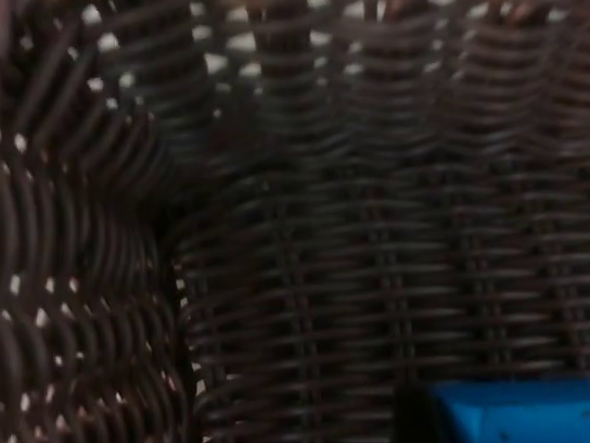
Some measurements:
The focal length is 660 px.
Is the point at <330, 347> nearer the camera than the blue cube at pixel <548, 438>, or is it the reverse? -> The blue cube at pixel <548, 438>
The point at <362, 269>: how much farther than the point at <482, 51>? No need to be exact. -> 24 mm
Out of the point at <22, 103> and the point at <213, 381>, which is closer in? -> The point at <22, 103>
What depth would a depth sensor at the camera report for the point at <293, 249>? No need to be exact. -> 159 mm
Depth to the point at <223, 343>, please. No need to be exact. -> 155 mm
